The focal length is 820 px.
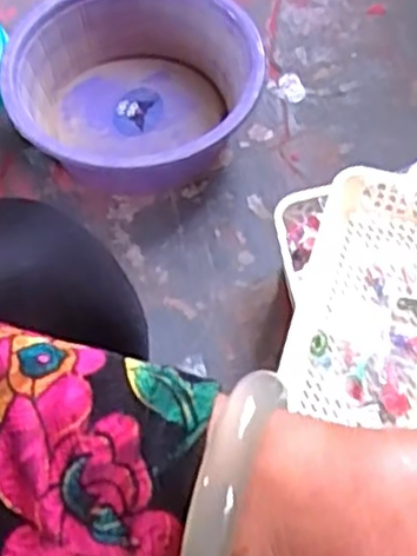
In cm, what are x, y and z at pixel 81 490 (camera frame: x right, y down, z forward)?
(-3.7, 6.1, 24.3)

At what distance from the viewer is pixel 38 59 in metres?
0.96

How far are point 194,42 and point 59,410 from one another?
0.83 m

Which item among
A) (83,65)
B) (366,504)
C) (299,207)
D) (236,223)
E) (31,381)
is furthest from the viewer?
(83,65)

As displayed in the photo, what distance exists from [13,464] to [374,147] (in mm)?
793

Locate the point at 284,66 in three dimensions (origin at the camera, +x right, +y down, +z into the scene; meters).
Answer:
(0.097, -0.269, 1.024)

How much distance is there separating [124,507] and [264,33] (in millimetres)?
914

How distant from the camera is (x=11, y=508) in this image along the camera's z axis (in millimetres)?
248

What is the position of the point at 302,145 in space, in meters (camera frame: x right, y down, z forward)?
(0.110, -0.157, 0.964)

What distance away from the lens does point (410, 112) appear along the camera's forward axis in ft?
3.27

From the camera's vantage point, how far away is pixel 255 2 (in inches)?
42.38

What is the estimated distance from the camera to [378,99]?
1.01m

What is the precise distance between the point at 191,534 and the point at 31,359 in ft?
0.23

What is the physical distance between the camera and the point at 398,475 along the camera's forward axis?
0.23m

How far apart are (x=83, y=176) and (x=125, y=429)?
25.69 inches

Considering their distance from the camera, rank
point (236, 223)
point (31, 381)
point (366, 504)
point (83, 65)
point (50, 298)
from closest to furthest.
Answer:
point (366, 504)
point (31, 381)
point (50, 298)
point (236, 223)
point (83, 65)

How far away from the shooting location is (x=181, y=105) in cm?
99.5

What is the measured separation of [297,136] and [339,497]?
2.562 ft

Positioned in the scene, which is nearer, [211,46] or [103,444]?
[103,444]

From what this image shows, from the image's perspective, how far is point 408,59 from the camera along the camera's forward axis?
103.7 cm

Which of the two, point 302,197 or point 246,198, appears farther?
point 246,198

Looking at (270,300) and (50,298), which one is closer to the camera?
(50,298)

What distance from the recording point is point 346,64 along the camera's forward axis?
40.71 inches
